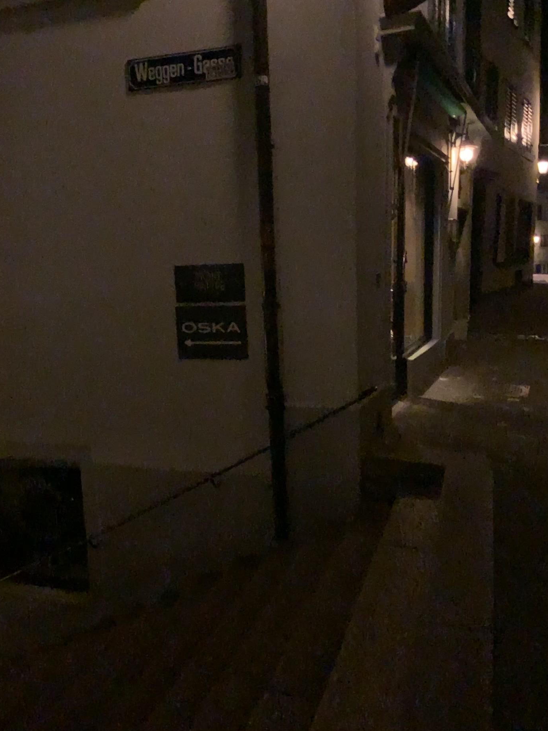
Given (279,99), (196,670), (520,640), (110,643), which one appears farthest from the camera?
(110,643)

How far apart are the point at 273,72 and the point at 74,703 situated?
417cm

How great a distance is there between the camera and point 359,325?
464 cm

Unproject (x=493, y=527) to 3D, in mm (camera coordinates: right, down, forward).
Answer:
(1155, 852, 3327)

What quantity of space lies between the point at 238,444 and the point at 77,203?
2.22 m

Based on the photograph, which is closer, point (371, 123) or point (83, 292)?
point (371, 123)

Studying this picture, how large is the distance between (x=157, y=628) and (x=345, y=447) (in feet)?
5.96

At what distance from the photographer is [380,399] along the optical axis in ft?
16.1

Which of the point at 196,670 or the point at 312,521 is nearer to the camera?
the point at 196,670

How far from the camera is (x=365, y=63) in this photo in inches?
169

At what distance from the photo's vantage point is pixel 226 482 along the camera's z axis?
4.93 metres

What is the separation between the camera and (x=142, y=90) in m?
4.48

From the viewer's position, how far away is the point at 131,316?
4851 mm

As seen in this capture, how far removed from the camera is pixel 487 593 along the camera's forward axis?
2.69 meters

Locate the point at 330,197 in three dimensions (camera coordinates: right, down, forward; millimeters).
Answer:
(377, -1130, 4225)

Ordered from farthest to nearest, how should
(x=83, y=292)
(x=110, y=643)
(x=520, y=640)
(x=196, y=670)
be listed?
(x=83, y=292) → (x=110, y=643) → (x=196, y=670) → (x=520, y=640)

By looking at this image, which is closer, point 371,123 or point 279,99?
point 279,99

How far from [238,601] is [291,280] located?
7.14 ft

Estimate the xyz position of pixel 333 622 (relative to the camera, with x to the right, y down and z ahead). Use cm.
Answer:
(28, 124, 304)

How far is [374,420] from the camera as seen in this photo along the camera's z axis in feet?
15.9

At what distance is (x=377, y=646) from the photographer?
2.61 metres

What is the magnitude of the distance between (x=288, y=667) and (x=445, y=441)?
8.04ft

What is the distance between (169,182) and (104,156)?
57 centimetres
